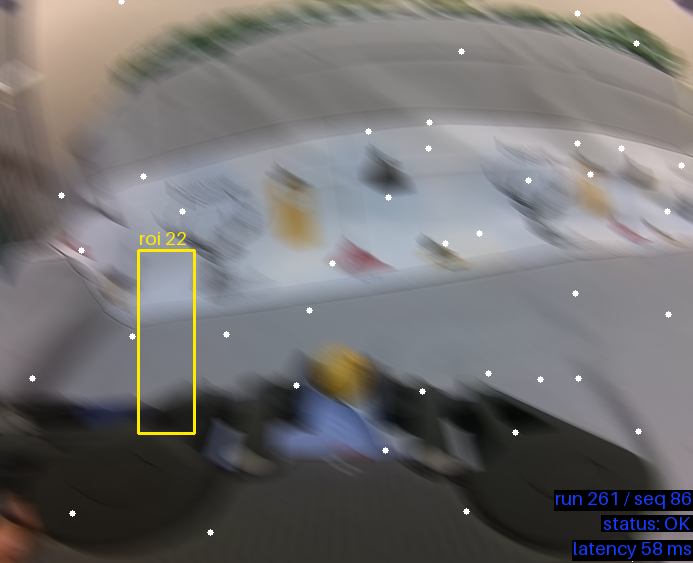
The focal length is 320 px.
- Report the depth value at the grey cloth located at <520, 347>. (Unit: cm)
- 34.3 cm
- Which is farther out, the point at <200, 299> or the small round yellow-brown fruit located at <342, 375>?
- the point at <200, 299>
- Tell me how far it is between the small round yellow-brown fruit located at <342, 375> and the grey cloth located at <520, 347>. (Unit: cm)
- 30.3 cm
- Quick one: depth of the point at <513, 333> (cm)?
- 36.3 cm
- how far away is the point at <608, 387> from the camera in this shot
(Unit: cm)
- 26.1 cm
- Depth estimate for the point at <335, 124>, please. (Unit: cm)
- 50.5 cm
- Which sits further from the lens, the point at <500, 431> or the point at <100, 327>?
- the point at <100, 327>
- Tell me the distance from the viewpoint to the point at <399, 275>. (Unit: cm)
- 50.0 cm
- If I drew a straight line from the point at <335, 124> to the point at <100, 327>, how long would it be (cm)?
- 54.2 cm
